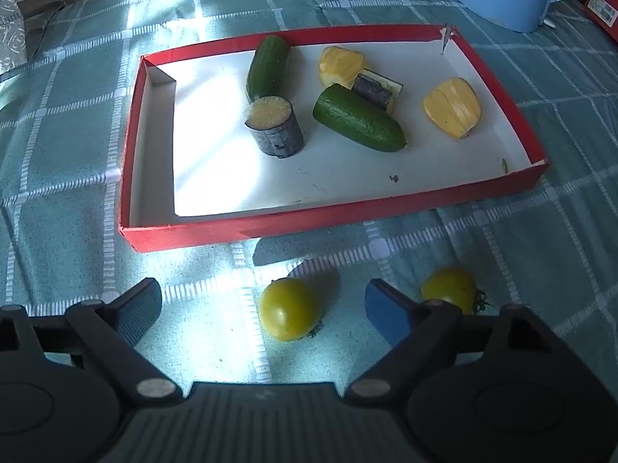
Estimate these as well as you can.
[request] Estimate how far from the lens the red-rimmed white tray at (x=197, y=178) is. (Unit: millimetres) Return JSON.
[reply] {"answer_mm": 266}
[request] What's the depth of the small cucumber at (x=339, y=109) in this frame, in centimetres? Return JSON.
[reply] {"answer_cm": 26.0}
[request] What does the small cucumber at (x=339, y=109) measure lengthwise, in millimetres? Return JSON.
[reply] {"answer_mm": 73}
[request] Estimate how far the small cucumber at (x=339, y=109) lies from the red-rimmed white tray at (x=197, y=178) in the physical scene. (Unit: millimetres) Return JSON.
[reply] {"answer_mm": 116}
